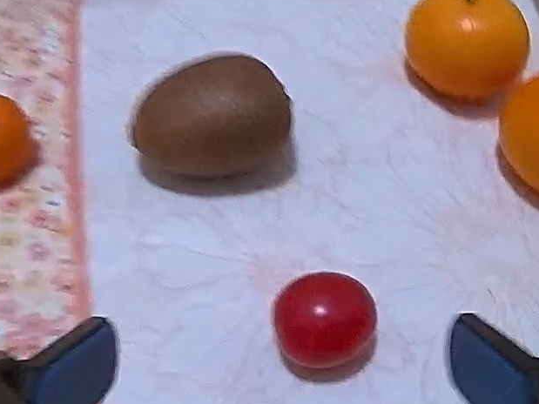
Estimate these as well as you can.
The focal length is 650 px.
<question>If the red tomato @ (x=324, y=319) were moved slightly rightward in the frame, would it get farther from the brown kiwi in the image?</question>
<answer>yes</answer>
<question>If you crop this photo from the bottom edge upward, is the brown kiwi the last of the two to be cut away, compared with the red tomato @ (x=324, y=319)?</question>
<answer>yes</answer>
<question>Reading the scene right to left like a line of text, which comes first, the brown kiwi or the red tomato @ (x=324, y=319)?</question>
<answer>the red tomato</answer>
